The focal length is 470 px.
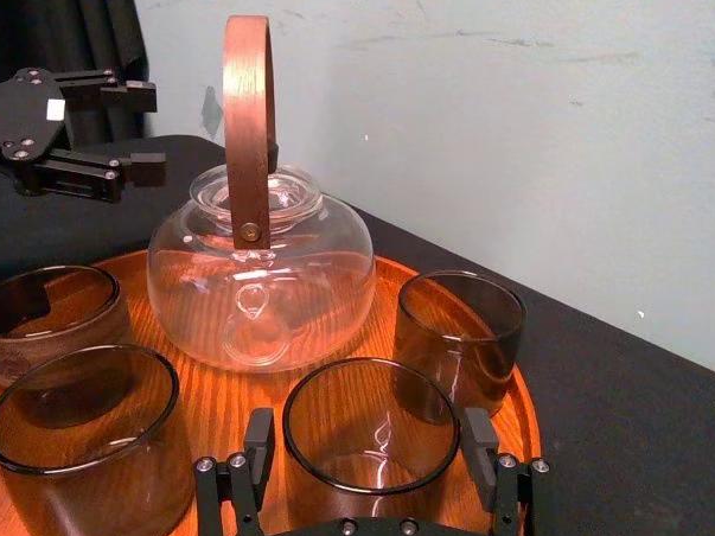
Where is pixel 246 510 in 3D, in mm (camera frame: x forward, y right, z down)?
(139, -34, 74)

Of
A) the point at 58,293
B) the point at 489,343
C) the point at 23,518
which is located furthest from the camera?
the point at 58,293

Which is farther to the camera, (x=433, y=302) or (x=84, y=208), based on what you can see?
(x=84, y=208)

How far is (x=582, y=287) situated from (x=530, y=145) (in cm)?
11.7

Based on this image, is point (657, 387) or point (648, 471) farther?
point (657, 387)

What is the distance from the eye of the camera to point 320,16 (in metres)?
0.489

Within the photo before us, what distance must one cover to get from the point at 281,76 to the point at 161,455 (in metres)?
0.501

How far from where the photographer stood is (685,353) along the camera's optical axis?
0.318 meters

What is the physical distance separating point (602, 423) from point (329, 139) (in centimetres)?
40.3

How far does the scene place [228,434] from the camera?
0.771 feet

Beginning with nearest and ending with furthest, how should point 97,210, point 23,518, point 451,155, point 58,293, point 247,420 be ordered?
point 23,518
point 247,420
point 58,293
point 451,155
point 97,210

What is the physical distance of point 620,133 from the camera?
0.312m

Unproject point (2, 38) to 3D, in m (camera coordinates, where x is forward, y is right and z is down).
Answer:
(0.769, -0.584, -0.378)

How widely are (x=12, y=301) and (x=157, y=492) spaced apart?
0.152m

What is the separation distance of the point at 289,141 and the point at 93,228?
10.08 inches

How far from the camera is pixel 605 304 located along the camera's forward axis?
350mm

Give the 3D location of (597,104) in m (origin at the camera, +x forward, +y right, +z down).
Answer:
(0.318, 0.161, -0.110)

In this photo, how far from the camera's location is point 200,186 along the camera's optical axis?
0.920 ft

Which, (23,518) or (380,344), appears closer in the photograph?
(23,518)

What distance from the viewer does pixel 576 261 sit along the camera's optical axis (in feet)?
1.173

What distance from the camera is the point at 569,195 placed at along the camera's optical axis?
1.142 feet

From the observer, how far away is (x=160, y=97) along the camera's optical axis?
855 millimetres

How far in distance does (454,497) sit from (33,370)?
187mm
